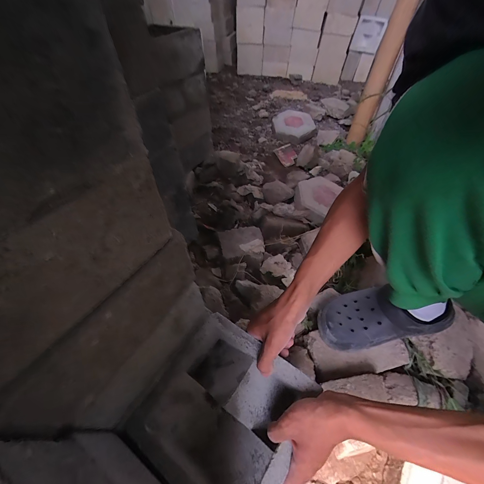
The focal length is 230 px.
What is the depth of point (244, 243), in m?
0.716
